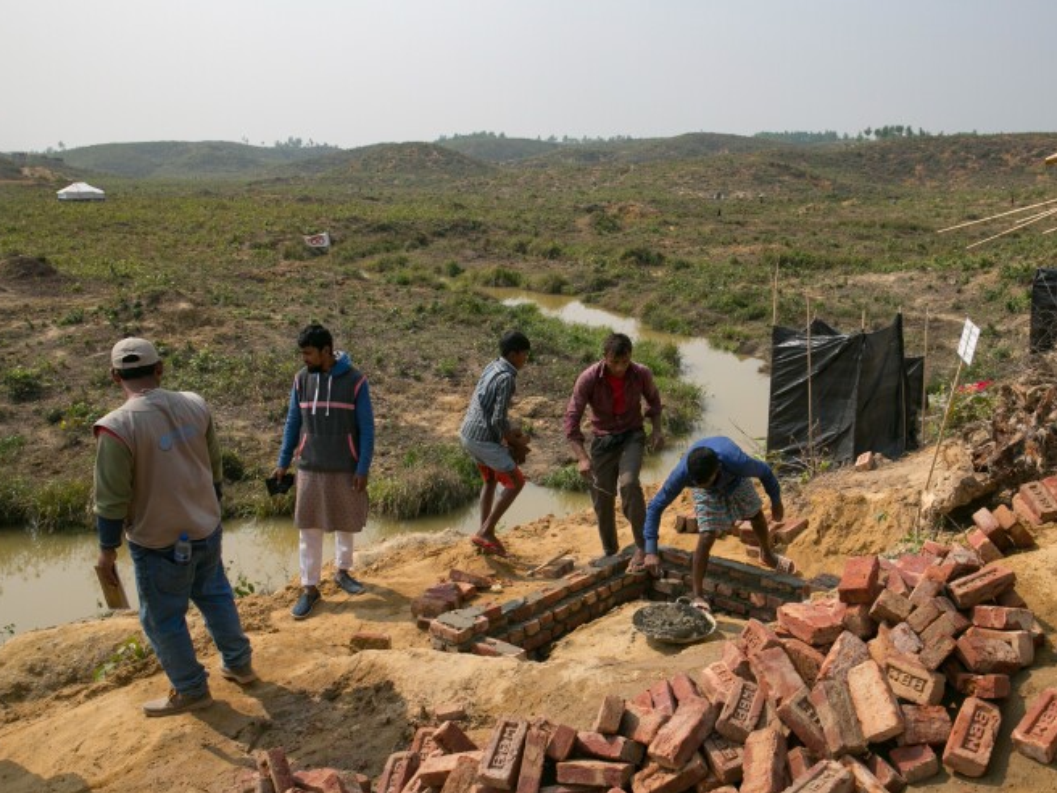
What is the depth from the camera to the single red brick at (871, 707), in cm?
321.9
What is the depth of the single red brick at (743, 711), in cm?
342.8
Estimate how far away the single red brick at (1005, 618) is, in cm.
349.8
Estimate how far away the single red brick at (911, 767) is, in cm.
308.0
